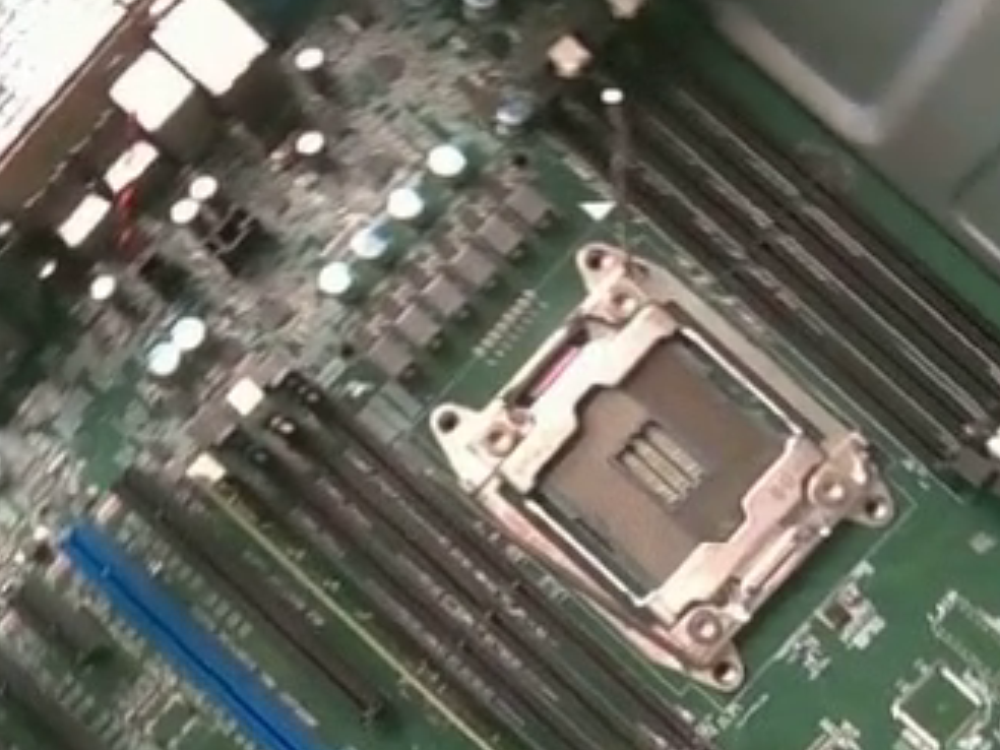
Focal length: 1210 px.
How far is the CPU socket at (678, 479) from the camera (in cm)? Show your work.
Real span ≈ 8.4 cm
Edges: (537, 353), (788, 576)
Span in pixels = √((788 - 537)² + (576 - 353)²) = 336 px
Distance = focal length × real span / span in pixels = 1210 × 8.4 / 336 = 30.2 cm
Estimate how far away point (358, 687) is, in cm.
30.1
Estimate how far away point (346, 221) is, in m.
0.314
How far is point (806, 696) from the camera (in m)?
0.303
